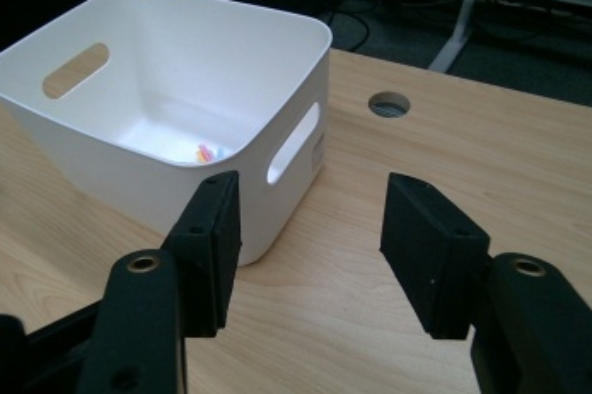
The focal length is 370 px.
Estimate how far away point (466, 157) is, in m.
0.389
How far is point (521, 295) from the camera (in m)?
0.060
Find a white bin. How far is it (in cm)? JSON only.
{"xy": [207, 77], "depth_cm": 42.2}
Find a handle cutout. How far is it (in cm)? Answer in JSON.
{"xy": [86, 63], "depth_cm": 57.2}
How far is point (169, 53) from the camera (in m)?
0.422
